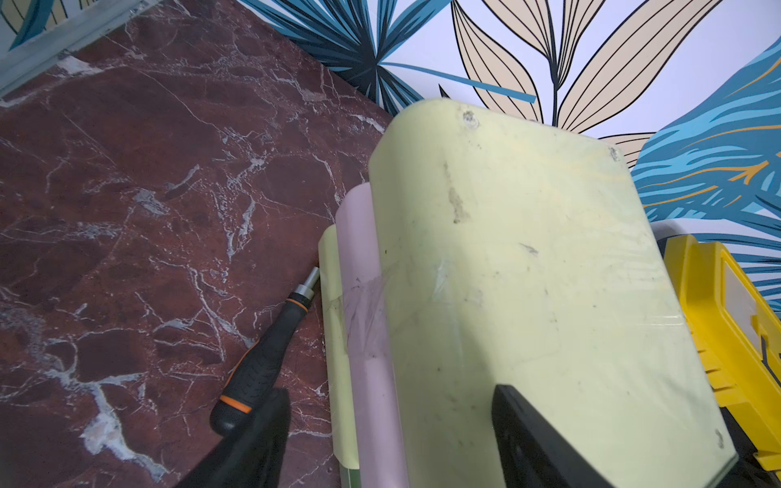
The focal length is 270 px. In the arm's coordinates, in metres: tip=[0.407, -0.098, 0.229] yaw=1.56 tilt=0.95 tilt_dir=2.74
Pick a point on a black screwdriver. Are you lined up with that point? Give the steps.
Black screwdriver: at (262, 362)
Spot straight below the gripper: (288, 375)
Gap right in the image: about -0.027 m
Gap up in the image: about 0.011 m
Image right, in the arm's axes = (cos(yaw), sin(yaw)) = (cos(1.56), sin(1.56)) = (0.011, 1.000)
Image up, in the arm's axes = (-sin(yaw), cos(yaw)) = (-1.000, 0.011)
Move = gap right * image right + gap up * image up = -0.027 * (0.011, 1.000) + 0.011 * (-1.000, 0.011) = (-0.011, -0.027) m
Goal = tip + move = (0.407, -0.098) + (-0.011, -0.027) = (0.396, -0.125) m
Distance to move = sqrt((-0.011)^2 + (-0.027)^2) = 0.029 m
Lined up (within 0.02 m)? 0.029 >= 0.02, so no
